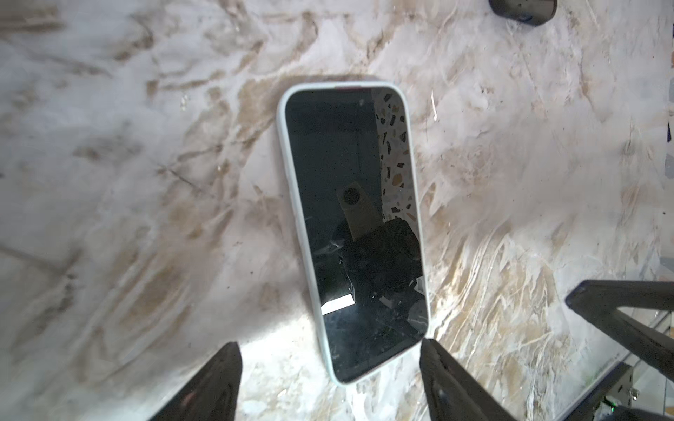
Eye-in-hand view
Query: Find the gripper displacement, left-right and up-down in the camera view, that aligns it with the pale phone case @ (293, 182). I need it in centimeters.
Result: To line the gripper up with the pale phone case @ (293, 182), it should move 2 cm left and 5 cm up.
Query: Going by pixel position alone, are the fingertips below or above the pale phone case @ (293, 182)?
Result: In the photo, the fingertips are below the pale phone case @ (293, 182).
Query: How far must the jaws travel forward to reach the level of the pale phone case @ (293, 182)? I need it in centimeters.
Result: Counting only the direction the gripper points, the pale phone case @ (293, 182) is ahead of the jaw tips by 5 cm.
